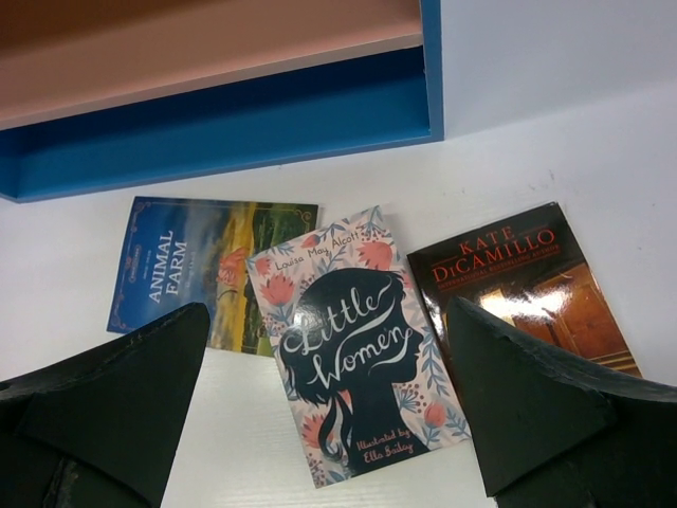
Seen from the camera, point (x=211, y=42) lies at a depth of 12 in.
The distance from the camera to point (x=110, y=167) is 18 in.
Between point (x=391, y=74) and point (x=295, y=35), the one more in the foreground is point (x=295, y=35).
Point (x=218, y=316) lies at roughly 15 in from the camera.
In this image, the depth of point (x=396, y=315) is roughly 13 in.
